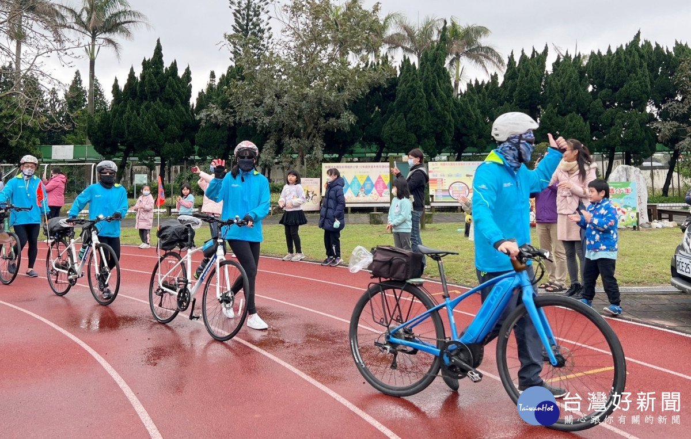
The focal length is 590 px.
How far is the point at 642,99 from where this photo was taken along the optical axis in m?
28.2

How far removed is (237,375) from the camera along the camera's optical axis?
4.65 meters

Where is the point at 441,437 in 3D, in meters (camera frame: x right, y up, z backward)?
(0.57, -1.29, -3.51)

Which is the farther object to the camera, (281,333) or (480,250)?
(281,333)

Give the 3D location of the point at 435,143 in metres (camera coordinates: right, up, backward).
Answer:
(4.36, 3.70, -28.83)

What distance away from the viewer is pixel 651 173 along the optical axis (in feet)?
94.2

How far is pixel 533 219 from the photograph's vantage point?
1609 centimetres

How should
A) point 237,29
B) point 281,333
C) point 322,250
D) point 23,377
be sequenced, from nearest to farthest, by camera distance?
point 23,377 → point 281,333 → point 322,250 → point 237,29

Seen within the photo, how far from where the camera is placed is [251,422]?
3742mm

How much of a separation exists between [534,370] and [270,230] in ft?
48.5

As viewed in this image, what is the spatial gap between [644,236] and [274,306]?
1106 cm

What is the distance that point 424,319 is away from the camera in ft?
13.2

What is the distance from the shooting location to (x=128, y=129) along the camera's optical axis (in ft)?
98.3

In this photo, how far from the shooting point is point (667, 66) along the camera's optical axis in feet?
95.5

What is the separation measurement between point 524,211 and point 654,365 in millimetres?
2009

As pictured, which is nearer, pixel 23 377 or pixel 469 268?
pixel 23 377

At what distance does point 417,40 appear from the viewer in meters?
37.6

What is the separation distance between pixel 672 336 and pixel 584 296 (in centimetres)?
114

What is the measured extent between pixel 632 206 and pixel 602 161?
609 inches

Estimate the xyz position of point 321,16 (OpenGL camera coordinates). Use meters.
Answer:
(-1.03, 8.75, -25.55)

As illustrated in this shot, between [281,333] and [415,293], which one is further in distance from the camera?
[281,333]

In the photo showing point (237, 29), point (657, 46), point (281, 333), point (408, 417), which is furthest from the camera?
point (237, 29)

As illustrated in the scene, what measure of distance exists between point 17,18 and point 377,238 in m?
10.9
